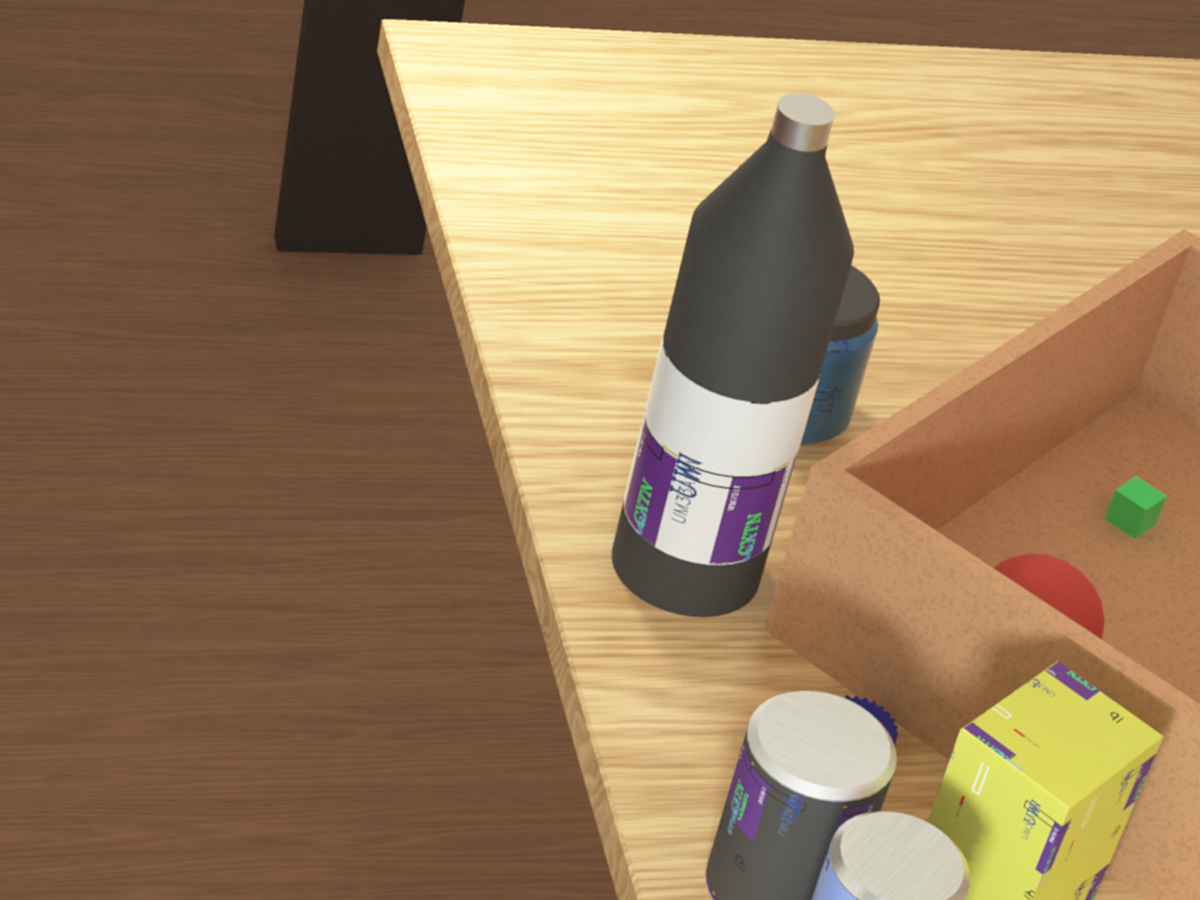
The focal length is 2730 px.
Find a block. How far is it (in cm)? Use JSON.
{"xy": [1135, 507], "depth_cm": 166.0}
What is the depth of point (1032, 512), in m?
1.672
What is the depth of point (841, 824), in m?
1.308
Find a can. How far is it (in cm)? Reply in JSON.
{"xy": [796, 794], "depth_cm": 129.7}
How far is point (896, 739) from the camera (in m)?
1.473
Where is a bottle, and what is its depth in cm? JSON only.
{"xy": [736, 373], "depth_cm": 143.8}
